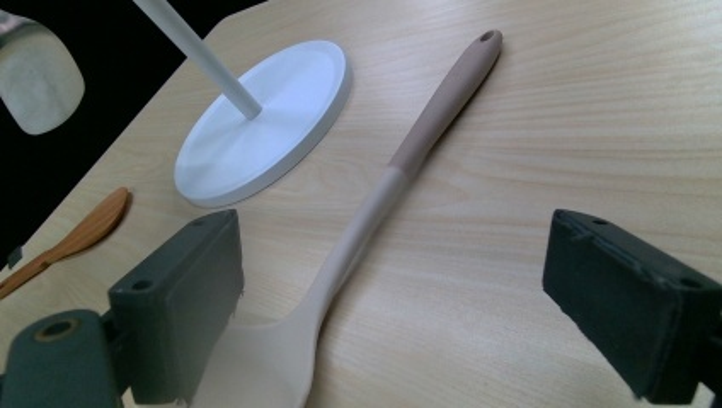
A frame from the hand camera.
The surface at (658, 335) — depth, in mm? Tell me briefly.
Estimated at 62 mm.
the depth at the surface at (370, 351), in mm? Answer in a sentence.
I'd say 175 mm.
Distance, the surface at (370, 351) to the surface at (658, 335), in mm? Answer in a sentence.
My estimate is 131 mm.
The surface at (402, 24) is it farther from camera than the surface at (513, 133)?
yes
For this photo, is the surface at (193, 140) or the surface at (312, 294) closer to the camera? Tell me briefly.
The surface at (312, 294).
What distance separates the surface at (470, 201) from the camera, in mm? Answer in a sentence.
The camera is 195 mm from the surface at (470, 201).
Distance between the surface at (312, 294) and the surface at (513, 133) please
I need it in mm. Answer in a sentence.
My estimate is 142 mm.
